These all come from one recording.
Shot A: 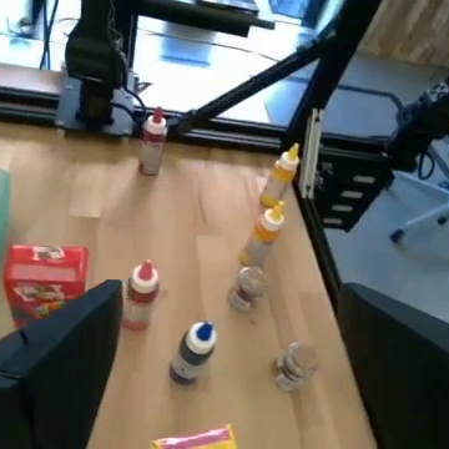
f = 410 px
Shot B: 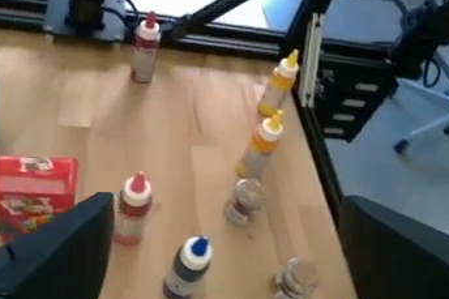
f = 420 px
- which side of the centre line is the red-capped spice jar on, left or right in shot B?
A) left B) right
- A
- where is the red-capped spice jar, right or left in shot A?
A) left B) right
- A
